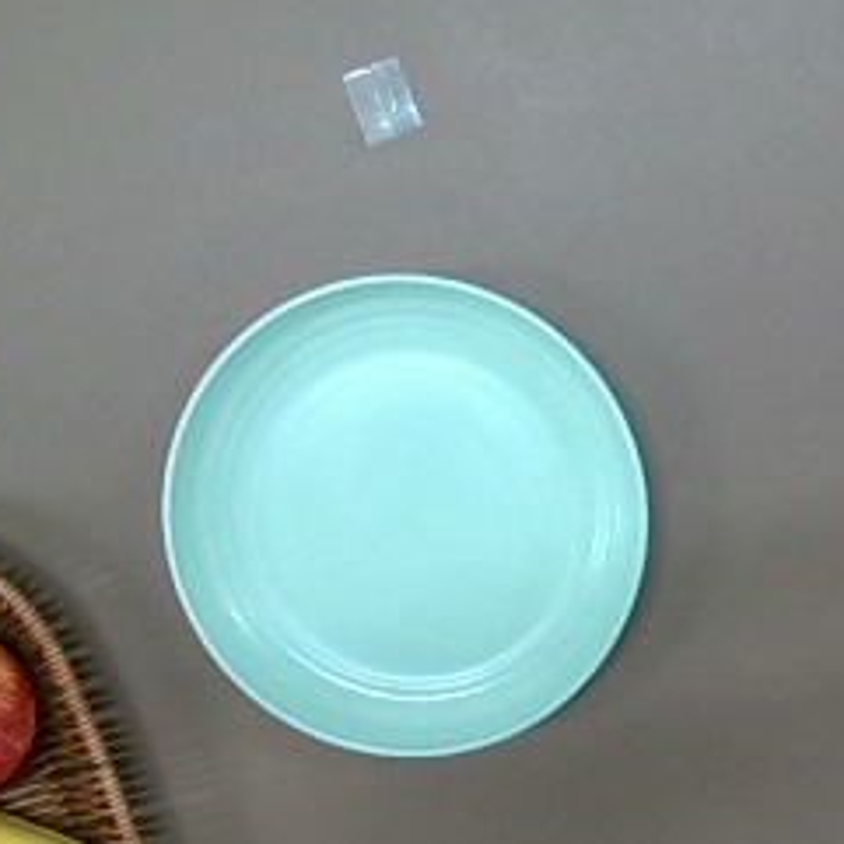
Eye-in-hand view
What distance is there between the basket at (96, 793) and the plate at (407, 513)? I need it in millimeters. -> Approximately 185mm
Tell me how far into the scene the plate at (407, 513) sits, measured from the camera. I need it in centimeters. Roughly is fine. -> Approximately 57cm
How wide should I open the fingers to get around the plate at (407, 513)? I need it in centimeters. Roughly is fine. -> Approximately 20cm
